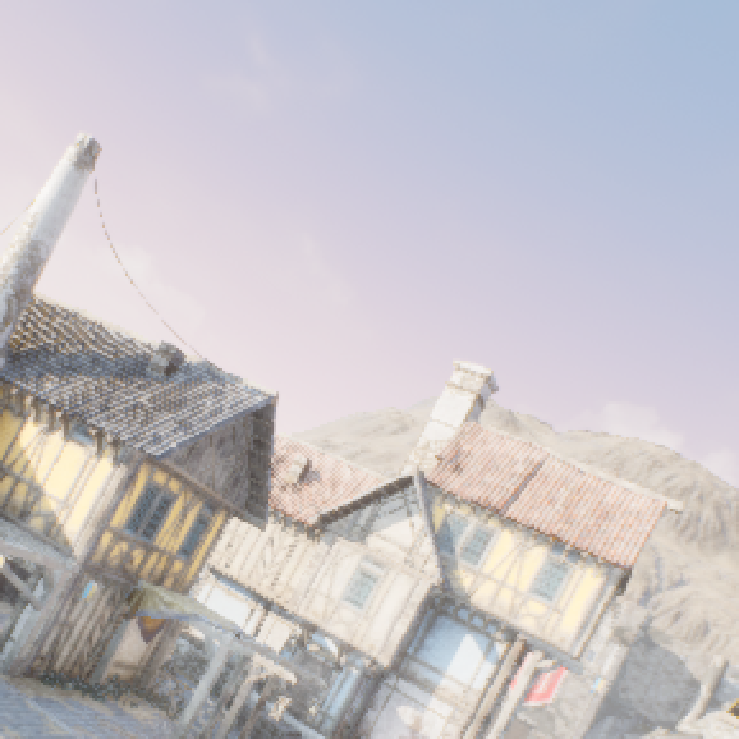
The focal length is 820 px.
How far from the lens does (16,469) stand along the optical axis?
61.1 ft

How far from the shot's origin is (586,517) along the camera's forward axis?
26.8m

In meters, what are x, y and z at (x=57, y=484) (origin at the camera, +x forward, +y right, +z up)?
(18.21, -7.32, -2.65)

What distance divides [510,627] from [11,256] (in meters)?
18.1

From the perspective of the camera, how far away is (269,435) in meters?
21.8

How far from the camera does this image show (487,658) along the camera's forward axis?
83.8 feet

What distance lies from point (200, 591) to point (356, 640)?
290 inches

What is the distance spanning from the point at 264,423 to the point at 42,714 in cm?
943

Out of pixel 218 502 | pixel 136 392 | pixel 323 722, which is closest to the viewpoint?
pixel 136 392

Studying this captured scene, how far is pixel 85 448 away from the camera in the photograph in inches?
725

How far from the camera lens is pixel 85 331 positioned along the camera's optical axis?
22.6m

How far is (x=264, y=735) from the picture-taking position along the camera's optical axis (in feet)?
76.7

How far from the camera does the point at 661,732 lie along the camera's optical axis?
187 feet

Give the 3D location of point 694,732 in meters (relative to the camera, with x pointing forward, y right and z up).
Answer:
(57.16, 22.32, -25.35)

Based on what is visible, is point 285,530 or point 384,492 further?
point 285,530

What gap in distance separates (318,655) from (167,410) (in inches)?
440

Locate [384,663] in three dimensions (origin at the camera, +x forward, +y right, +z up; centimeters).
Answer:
(2498, 50, -928)

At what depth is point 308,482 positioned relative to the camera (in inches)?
1214

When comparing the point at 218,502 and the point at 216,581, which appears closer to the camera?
the point at 218,502

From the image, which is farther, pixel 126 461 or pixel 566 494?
pixel 566 494

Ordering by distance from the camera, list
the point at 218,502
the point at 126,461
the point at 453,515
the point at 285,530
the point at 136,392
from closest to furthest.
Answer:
the point at 126,461, the point at 136,392, the point at 218,502, the point at 453,515, the point at 285,530

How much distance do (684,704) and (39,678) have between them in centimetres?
5380

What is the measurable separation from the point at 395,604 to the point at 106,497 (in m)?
11.5
